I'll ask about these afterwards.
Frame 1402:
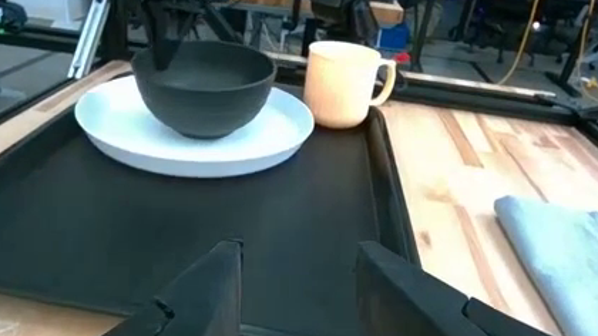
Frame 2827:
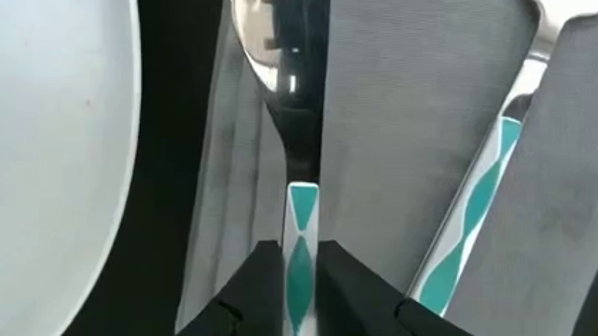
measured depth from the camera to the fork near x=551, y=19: 123 mm.
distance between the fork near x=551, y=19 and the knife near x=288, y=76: 70 mm.
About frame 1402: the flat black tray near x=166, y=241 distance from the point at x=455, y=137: 415 mm.
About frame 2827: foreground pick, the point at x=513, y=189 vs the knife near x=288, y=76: The knife near x=288, y=76.
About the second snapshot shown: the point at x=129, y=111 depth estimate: 118 mm.
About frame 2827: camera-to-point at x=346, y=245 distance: 134 mm.
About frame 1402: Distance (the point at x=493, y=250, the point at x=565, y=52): 4387 mm.
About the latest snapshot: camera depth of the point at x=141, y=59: 129 mm.
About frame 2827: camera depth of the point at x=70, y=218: 125 mm.
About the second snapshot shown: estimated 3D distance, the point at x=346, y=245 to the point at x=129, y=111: 71 mm.
